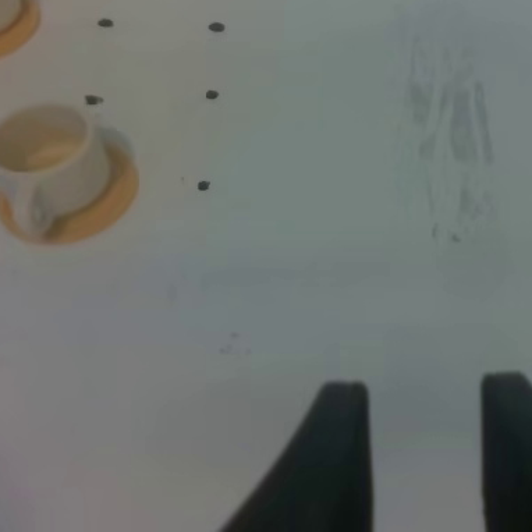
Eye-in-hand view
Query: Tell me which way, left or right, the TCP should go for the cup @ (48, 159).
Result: left
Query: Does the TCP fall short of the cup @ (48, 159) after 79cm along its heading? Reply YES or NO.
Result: NO
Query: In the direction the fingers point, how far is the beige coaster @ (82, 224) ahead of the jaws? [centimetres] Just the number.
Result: 30.6
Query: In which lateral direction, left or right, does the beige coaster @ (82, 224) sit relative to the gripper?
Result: left
